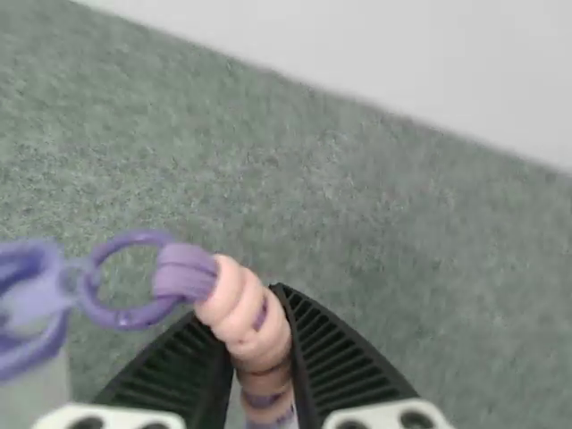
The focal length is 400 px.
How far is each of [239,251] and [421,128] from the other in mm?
231

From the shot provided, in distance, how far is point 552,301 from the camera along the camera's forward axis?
376 millimetres

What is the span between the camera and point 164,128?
0.337 m

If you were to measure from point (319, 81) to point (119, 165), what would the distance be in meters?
0.200

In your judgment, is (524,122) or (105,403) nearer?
(105,403)

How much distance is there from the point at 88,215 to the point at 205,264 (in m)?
0.242

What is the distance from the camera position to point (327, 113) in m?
0.389

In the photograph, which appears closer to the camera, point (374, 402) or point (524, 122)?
point (374, 402)

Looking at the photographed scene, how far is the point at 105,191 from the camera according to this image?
1.001ft

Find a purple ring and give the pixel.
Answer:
[126,278]

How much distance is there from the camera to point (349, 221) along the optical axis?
352 mm

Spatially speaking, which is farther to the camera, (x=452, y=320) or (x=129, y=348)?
(x=452, y=320)

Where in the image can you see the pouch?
(27, 374)

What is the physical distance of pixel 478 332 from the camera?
1.129ft

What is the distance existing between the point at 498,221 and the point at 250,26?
0.295 m

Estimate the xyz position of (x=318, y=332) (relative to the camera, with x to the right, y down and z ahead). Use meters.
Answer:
(0.006, 0.029, 0.100)

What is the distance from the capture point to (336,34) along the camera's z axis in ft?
1.126

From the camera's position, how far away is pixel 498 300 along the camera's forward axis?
361mm

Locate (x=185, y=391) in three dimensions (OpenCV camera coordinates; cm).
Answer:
(-2.2, 3.5, 8.1)
